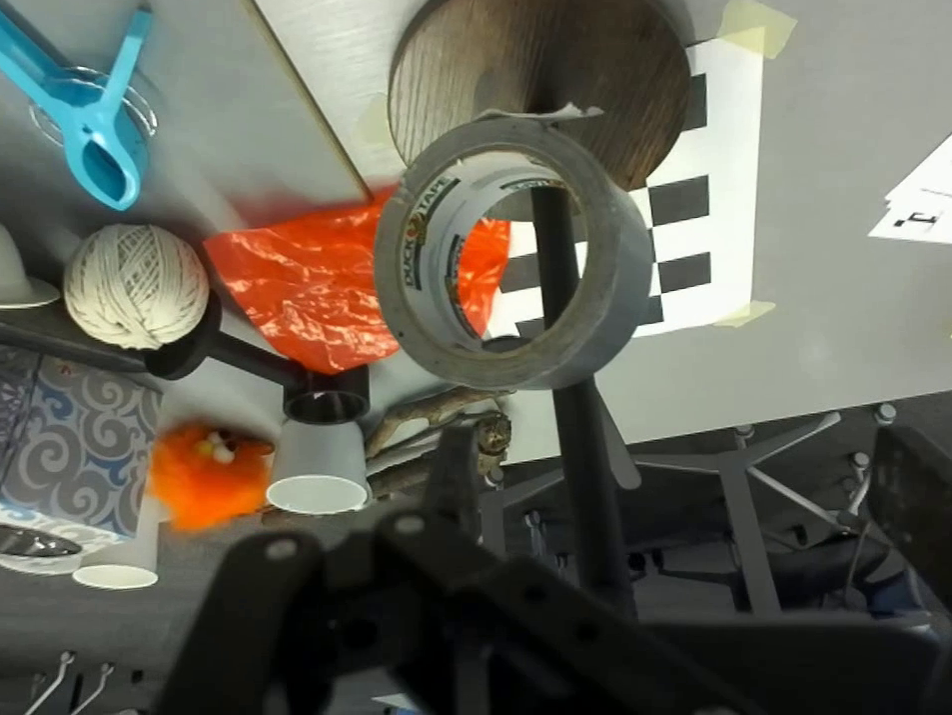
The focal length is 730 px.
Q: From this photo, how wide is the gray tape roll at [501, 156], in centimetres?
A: About 10.8 centimetres
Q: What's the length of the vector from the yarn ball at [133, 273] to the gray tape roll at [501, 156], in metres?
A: About 0.274 metres
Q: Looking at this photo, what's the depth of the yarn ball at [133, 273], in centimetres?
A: About 43.4 centimetres
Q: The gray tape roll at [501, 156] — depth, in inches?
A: About 11.0 inches
